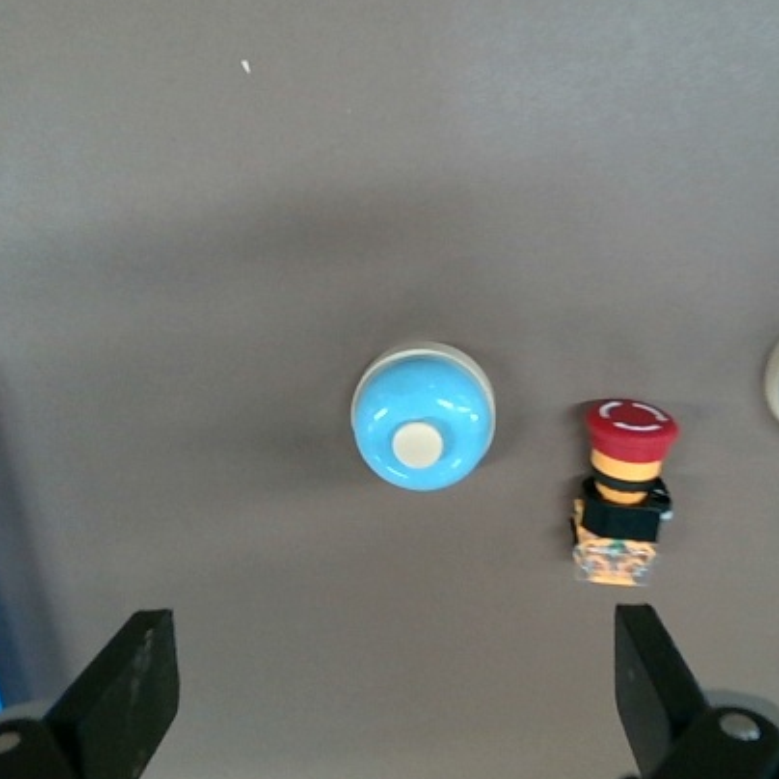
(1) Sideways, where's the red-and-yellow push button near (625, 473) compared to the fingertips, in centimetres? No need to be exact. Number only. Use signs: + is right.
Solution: 9
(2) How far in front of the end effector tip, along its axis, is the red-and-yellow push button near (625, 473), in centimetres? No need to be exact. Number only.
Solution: 15
